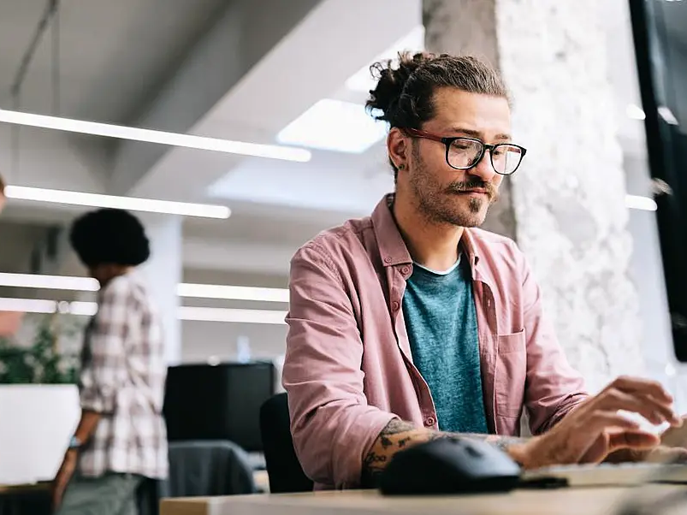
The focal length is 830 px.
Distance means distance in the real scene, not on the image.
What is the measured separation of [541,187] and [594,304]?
0.32 m

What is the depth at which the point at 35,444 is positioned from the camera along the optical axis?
3.09m

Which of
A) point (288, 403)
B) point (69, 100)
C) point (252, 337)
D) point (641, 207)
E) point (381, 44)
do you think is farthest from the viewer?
point (252, 337)

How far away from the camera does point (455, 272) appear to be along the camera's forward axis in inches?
55.8

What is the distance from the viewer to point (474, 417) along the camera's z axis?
1340 mm

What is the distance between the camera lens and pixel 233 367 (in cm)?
389

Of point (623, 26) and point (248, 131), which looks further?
point (248, 131)

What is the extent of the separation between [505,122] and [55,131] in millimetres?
6427

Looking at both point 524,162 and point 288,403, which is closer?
point 288,403

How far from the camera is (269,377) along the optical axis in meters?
3.94

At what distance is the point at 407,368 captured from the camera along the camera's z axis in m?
1.28

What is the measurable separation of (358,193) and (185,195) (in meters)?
1.99

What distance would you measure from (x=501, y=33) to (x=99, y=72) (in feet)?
14.8

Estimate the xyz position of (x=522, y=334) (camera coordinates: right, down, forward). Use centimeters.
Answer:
(30, 13, 138)

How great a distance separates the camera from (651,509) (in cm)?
38

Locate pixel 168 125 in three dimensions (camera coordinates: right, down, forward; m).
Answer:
(-1.29, -0.97, 6.12)

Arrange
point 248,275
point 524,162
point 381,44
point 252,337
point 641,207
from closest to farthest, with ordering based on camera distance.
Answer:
point 524,162 < point 381,44 < point 641,207 < point 248,275 < point 252,337

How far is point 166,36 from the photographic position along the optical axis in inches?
217

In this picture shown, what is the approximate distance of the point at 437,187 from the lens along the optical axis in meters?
1.36

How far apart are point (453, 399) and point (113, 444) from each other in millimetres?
1423

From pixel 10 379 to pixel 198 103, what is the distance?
2.12 m

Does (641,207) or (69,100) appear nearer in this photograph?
(641,207)

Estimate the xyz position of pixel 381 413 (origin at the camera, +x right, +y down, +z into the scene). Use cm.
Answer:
(5, 19, 101)
